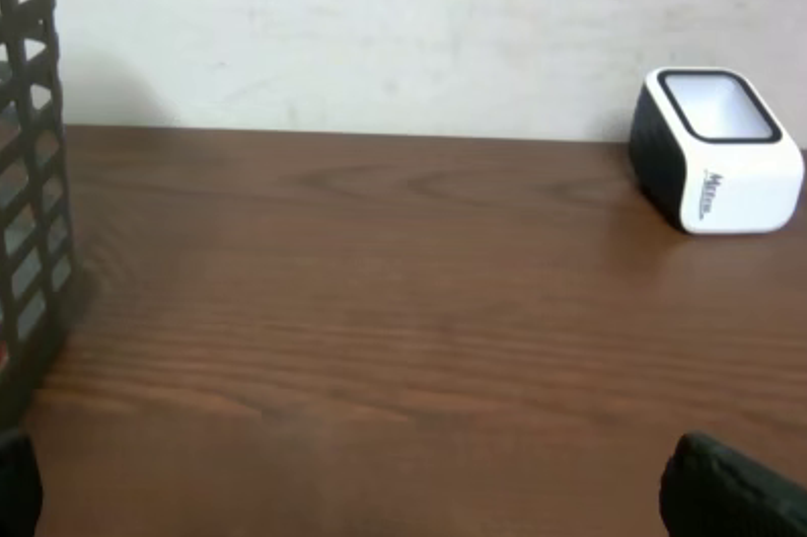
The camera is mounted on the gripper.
For the scanner, is its width over 60 mm?
=> yes
